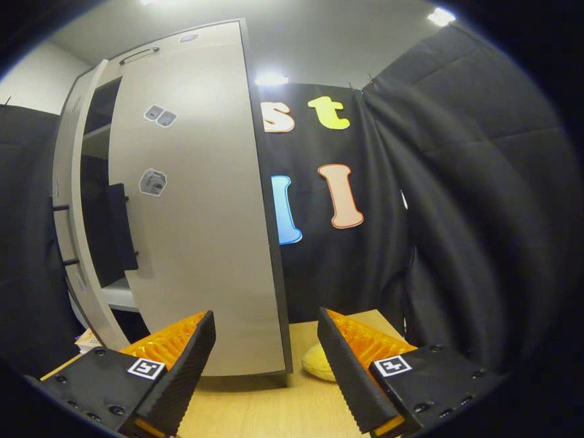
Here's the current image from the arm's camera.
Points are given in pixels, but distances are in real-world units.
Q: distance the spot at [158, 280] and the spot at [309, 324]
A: The actual distance between the spot at [158, 280] and the spot at [309, 324] is close to 26.1in.
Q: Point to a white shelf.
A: [120, 295]
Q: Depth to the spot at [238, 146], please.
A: The z-distance from the camera to the spot at [238, 146] is 11.4in.
